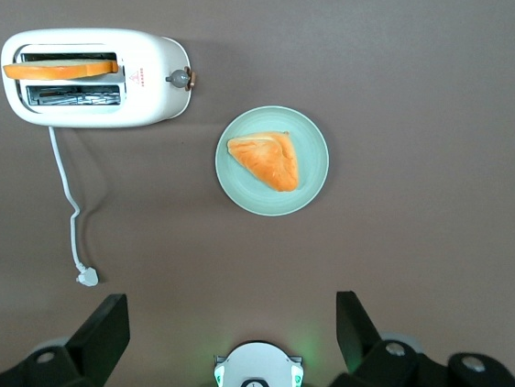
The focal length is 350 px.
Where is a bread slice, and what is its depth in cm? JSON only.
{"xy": [267, 153], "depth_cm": 59.3}
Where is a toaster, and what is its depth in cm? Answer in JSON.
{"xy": [145, 88], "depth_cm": 46.0}
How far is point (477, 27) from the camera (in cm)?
57.4
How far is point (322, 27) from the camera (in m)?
0.584
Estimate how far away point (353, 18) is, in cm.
57.8
